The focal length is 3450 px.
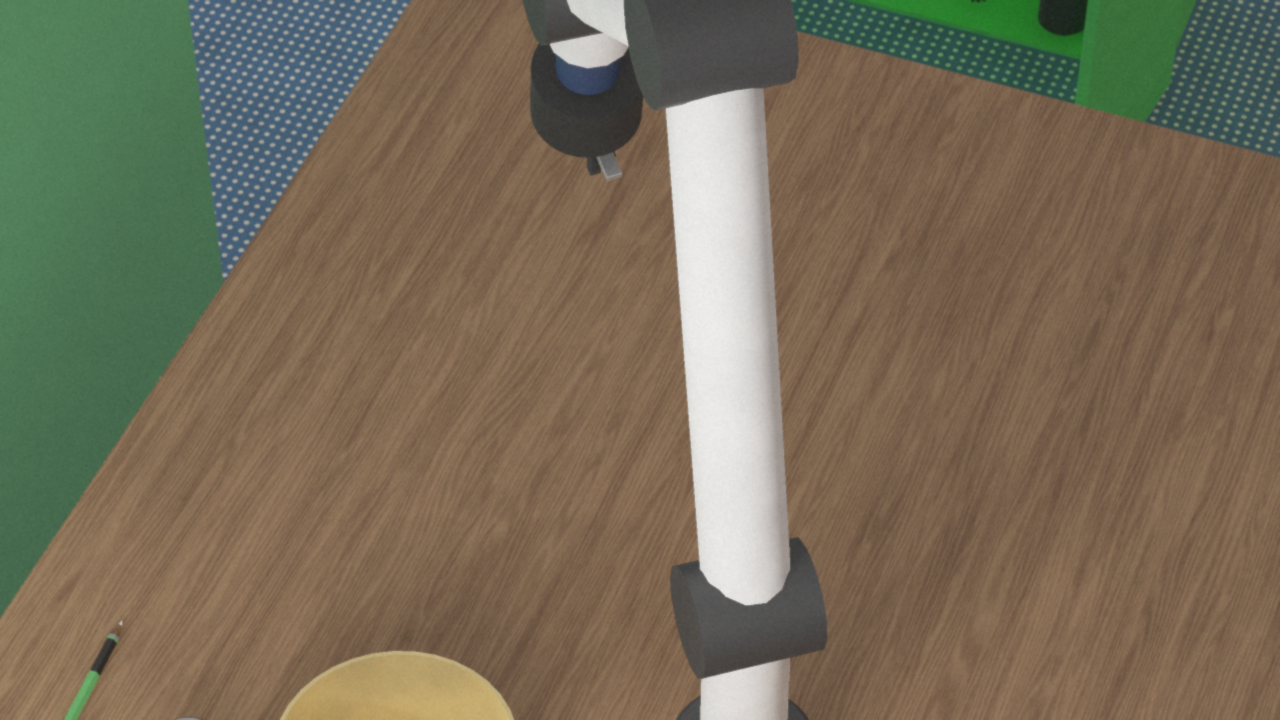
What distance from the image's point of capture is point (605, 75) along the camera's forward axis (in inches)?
95.22

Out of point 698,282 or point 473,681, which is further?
point 473,681

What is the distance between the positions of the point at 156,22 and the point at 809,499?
3.088ft

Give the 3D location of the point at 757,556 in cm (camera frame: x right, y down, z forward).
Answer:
(7.8, 13.0, 228.2)

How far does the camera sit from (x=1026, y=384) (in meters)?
2.733

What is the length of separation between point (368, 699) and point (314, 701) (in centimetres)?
4.9

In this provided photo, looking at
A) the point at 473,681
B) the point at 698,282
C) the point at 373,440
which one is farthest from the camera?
the point at 373,440

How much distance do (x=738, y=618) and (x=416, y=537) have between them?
1.323 ft

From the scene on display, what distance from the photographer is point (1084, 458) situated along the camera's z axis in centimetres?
268.0

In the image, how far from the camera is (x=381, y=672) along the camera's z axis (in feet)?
8.008

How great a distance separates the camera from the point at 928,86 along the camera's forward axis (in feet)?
9.741

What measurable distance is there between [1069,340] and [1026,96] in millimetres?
287

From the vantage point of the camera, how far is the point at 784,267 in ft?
9.255

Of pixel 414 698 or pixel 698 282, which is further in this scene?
pixel 414 698

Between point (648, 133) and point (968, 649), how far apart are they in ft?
1.976

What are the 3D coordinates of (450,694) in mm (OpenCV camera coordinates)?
(-135, 238, 2449)

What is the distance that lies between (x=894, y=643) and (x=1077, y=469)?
22.8 cm

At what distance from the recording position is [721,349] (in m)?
2.189

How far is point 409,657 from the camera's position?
2431 millimetres

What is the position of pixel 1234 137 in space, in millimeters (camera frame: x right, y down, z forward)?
(691, -259, 4008)

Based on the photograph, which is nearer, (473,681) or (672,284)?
(473,681)

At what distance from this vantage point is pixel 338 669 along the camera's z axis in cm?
242.1

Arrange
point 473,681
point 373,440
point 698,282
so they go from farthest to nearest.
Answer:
point 373,440 → point 473,681 → point 698,282
